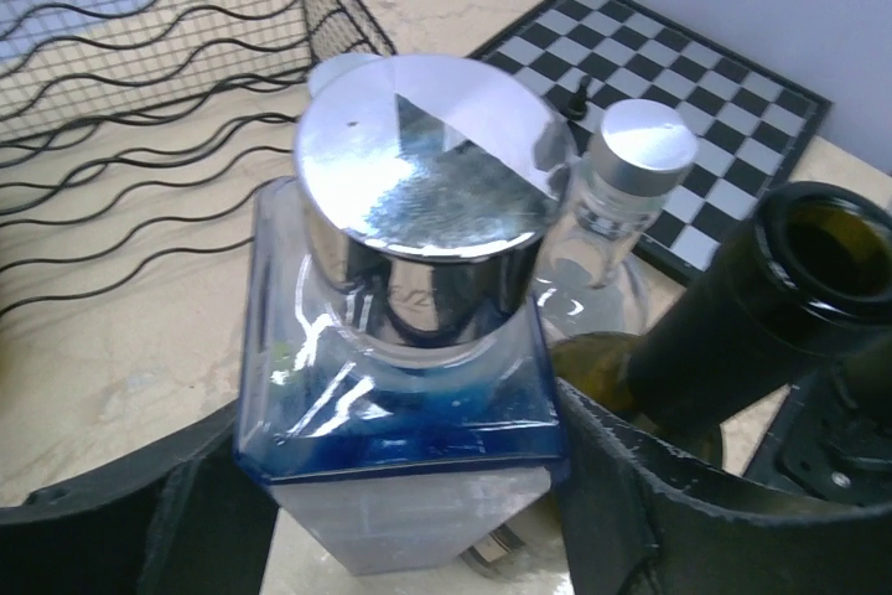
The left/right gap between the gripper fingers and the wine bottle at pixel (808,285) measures 2.5 inches right.
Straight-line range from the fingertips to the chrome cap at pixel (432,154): 3.6 inches.
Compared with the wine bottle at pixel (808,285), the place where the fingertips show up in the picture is lower.
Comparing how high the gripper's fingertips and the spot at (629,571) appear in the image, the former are higher.
